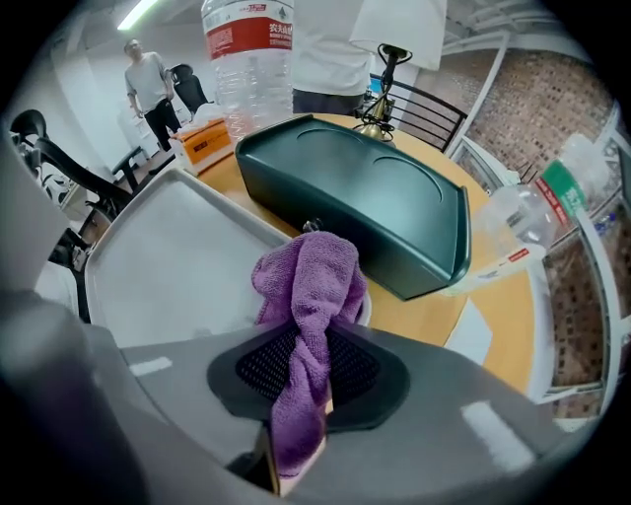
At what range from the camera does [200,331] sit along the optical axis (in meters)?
0.12

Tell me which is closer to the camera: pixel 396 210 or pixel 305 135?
pixel 396 210

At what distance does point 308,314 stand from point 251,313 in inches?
3.02

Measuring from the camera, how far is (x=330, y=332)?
3.67 inches

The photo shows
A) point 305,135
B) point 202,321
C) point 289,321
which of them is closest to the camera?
point 289,321

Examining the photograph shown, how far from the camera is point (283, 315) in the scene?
103 millimetres

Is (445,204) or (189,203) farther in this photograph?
(189,203)

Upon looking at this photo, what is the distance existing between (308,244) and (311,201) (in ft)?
0.17

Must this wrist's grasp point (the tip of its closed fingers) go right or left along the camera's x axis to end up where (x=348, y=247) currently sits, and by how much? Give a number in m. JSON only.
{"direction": "right", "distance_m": 0.032}

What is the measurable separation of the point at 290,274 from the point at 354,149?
170 mm

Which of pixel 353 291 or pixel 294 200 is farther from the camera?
pixel 294 200

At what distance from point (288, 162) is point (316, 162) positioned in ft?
0.10

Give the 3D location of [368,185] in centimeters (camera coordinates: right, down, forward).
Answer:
(5.3, -6.1, 13.3)

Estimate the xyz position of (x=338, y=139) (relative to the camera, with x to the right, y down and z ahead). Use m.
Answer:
(0.034, -0.148, 0.173)

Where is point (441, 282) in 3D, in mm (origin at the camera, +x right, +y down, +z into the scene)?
(107, 28, 101)

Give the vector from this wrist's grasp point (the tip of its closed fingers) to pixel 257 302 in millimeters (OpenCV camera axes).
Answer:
(-51, 3, 37)

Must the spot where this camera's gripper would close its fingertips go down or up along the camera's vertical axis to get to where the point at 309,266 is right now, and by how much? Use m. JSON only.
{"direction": "up", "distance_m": 0.041}

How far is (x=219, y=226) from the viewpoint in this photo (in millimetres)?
179

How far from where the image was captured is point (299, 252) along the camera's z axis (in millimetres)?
105

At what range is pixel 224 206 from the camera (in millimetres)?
184

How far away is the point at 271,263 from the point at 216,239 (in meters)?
0.12

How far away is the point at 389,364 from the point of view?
0.166 feet

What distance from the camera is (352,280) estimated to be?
0.343 feet

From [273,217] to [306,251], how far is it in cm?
11.5

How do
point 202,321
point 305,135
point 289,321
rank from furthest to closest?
1. point 305,135
2. point 202,321
3. point 289,321

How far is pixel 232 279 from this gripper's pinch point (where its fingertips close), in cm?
9.7

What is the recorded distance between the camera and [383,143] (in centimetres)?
17.5
